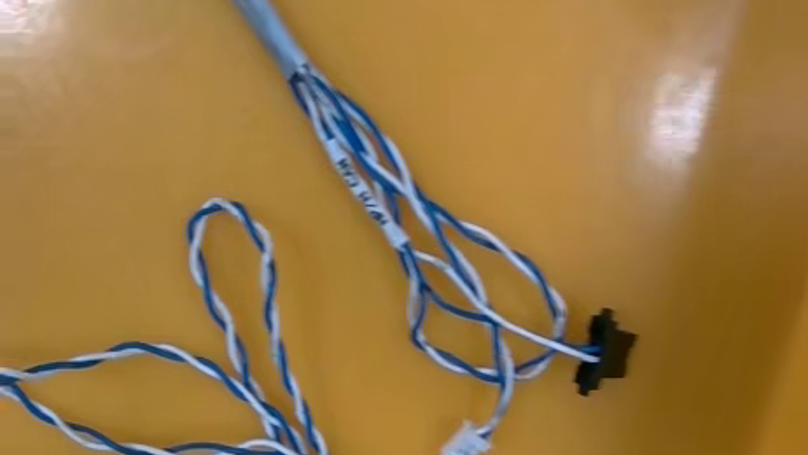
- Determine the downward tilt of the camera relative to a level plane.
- 83 degrees.
